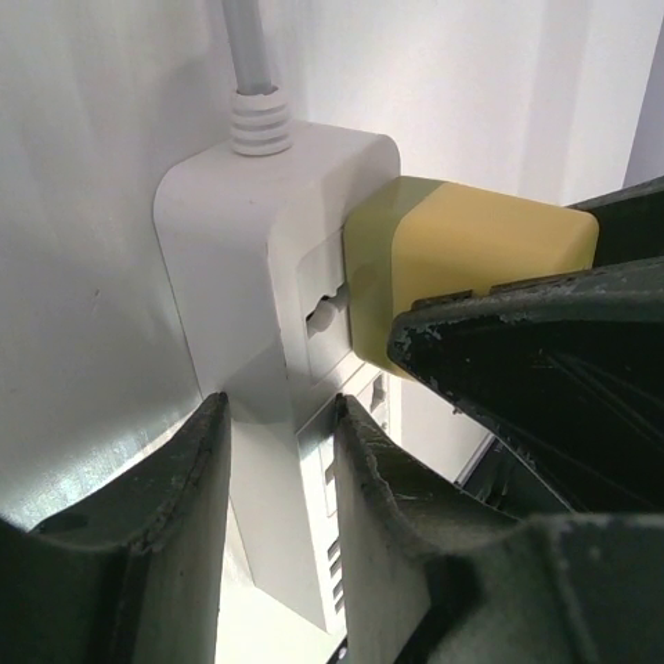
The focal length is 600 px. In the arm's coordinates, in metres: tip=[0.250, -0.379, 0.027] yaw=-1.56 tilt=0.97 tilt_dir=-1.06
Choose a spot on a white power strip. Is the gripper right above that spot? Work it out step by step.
White power strip: pixel (249, 210)
Where the gripper would land: (227, 381)
Error right in the picture ≈ -0.017 m, after correcting for the viewing angle (in raw pixels, the point is right of the landing spot)
Error up in the picture ≈ 0.054 m
Picture right, in the arm's axes = (cos(yaw), sin(yaw)) = (cos(-1.56), sin(-1.56)) = (0.011, -1.000)
Picture up, in the arm's axes = (-sin(yaw), cos(yaw)) = (1.000, 0.011)
Move = error right · picture right + error up · picture up = -0.017 · (0.011, -1.000) + 0.054 · (1.000, 0.011) = (0.054, 0.018) m
New position = tip + move = (0.250, -0.379) + (0.054, 0.018) = (0.304, -0.361) m
Length of the move = √(0.054² + 0.018²) = 0.057 m
Lined up (within 0.02 m)? 0.057 ≥ 0.02, so no
